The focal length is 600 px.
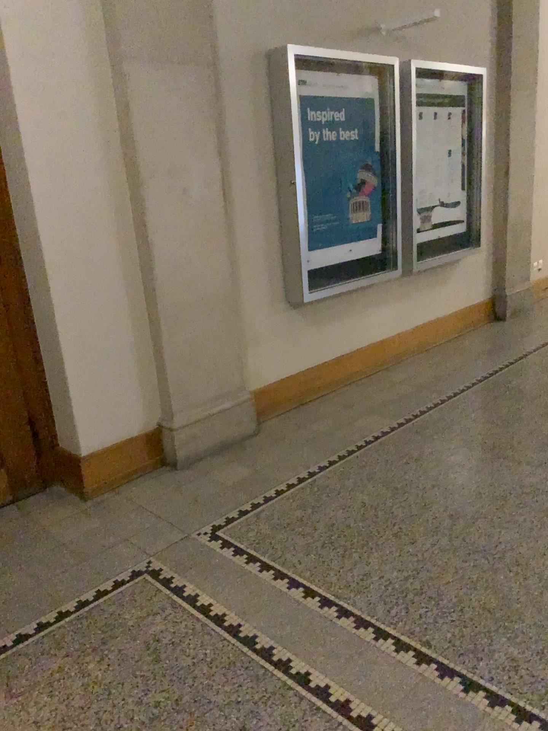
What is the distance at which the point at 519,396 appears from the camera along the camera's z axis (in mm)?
3918

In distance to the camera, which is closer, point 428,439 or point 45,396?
point 45,396

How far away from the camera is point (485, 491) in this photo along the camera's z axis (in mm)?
2826

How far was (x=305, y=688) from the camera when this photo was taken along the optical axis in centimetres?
182

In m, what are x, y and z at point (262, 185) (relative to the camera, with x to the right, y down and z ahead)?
(-0.06, -1.04, 3.66)

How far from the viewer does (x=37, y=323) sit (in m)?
3.02

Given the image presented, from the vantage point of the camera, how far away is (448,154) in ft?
16.2

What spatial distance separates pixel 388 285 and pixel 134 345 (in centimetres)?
223

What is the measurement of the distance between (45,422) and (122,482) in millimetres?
508

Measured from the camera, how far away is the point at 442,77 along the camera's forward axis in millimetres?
4738

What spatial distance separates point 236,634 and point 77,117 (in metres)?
2.31

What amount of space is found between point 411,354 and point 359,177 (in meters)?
1.51

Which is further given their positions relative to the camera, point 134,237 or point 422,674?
point 134,237

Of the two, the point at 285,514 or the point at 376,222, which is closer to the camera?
the point at 285,514

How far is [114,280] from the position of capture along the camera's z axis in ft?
10.1

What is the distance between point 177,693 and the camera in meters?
1.85

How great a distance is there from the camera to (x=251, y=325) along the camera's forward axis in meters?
3.77

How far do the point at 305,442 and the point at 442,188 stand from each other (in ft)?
8.60

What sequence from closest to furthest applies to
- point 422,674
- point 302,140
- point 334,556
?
point 422,674 < point 334,556 < point 302,140

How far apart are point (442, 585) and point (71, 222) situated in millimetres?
2239

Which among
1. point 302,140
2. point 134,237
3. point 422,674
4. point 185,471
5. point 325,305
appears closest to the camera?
point 422,674

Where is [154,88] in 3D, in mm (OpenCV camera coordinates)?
(-571, -1293, 2908)

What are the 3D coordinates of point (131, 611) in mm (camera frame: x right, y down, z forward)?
(-520, 932, 2223)
